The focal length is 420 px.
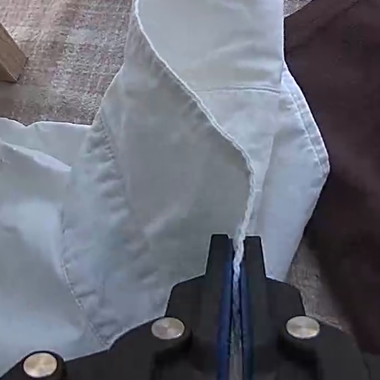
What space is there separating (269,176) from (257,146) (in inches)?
0.53

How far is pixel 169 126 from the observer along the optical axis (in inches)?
5.23

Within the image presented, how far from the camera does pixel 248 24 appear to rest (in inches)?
6.03

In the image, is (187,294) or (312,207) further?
(312,207)

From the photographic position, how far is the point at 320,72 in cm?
18.7

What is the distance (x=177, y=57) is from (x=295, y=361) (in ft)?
0.384

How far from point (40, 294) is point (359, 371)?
0.155 metres

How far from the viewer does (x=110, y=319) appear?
0.542 feet

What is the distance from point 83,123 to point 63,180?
1.83 inches

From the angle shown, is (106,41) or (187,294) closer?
(187,294)

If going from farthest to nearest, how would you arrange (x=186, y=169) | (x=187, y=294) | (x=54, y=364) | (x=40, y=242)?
(x=40, y=242) > (x=186, y=169) > (x=187, y=294) > (x=54, y=364)

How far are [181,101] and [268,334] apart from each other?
7.6 cm

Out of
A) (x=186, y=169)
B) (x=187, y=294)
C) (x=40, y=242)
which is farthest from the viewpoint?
(x=40, y=242)

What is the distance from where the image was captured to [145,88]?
13.5cm

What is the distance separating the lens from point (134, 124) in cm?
14.2

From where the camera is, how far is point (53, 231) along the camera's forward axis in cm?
18.7

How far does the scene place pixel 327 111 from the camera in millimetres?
181

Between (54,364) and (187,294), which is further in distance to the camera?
(187,294)

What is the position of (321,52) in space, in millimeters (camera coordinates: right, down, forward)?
(64, -67, 188)

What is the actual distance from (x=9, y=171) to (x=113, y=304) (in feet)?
0.294

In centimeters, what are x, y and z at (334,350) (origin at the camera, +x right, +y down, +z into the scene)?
(2.6, 3.1, 7.1)

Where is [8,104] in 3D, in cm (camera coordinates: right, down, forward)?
(-12.0, -5.3, 24.9)

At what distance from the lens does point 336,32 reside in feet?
0.612
